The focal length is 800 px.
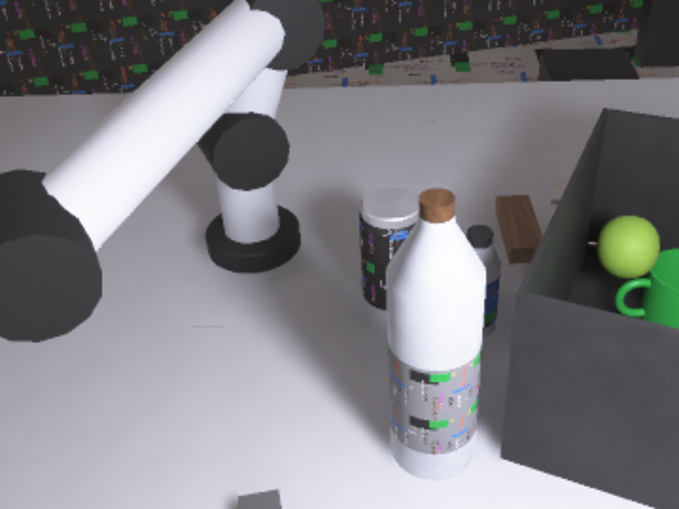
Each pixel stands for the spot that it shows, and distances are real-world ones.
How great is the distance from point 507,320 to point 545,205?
0.273 meters

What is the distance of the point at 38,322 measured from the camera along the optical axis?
25.25 inches

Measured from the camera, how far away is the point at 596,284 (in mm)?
1035

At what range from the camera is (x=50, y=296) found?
2.076 feet

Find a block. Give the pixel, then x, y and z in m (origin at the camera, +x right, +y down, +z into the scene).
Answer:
(519,228), at (0.250, -0.037, 1.107)

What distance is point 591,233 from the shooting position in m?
1.062

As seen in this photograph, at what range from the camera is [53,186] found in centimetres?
67.0

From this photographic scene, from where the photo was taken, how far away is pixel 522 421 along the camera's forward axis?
2.557 ft

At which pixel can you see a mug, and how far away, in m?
[674,301], 0.906 m

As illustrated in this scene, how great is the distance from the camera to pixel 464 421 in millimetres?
768

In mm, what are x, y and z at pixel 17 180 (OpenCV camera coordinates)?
(-269, -62, 666)

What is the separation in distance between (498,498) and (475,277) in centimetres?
24.9

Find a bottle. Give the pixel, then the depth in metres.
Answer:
(434,343), 0.696 metres

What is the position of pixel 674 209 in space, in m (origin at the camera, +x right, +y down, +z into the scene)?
(0.416, -0.056, 0.990)

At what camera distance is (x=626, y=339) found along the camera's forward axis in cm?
67.0
